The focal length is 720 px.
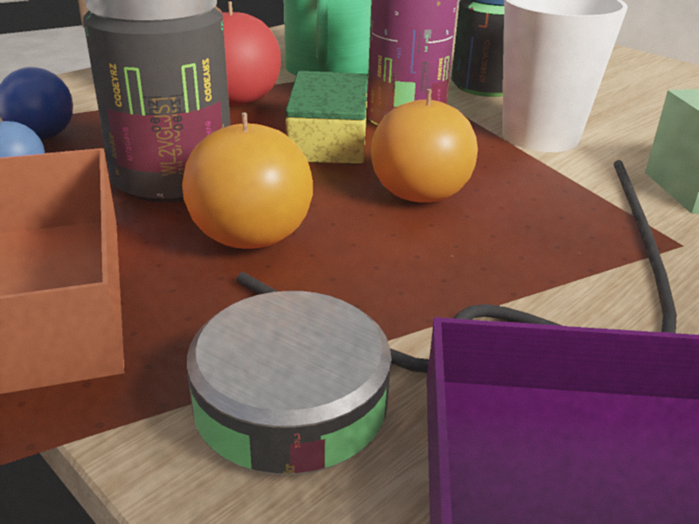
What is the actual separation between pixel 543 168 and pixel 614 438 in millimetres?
272

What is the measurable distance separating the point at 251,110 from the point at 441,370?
390 millimetres

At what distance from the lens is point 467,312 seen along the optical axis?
371mm

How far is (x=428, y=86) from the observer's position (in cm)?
55.9

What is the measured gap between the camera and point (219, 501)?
0.907 feet

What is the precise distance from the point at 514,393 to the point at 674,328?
3.95 inches

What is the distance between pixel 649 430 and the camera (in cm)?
30.9

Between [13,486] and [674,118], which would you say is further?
[13,486]

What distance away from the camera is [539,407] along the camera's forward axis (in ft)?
1.049

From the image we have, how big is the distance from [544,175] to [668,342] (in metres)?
0.235

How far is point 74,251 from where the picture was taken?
0.416 m

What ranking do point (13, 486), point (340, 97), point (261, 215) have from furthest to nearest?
point (13, 486) > point (340, 97) > point (261, 215)

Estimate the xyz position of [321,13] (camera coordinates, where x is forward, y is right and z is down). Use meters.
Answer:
(0.618, -0.024, -0.213)

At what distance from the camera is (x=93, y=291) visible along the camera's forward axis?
1.010ft

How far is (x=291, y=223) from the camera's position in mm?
408

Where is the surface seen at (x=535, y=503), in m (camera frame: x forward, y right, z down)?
(0.276, 0.071, 0.092)

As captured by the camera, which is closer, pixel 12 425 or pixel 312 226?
pixel 12 425
